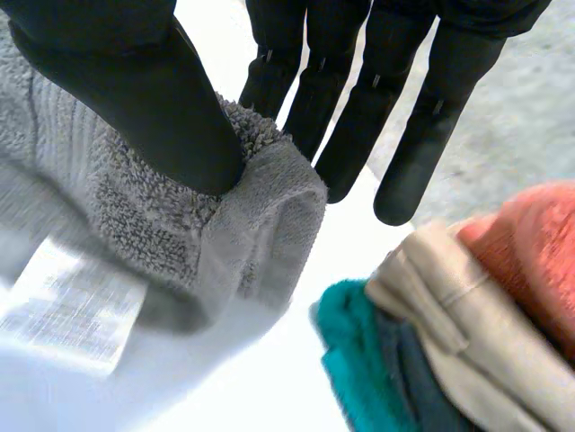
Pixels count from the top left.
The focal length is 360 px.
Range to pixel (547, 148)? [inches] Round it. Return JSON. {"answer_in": 19}
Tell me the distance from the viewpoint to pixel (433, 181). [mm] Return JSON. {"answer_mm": 554}
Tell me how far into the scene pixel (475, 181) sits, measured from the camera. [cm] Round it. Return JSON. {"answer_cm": 53}
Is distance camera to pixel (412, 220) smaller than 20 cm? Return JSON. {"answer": false}
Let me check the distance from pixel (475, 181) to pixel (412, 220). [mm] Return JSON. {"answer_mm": 111}
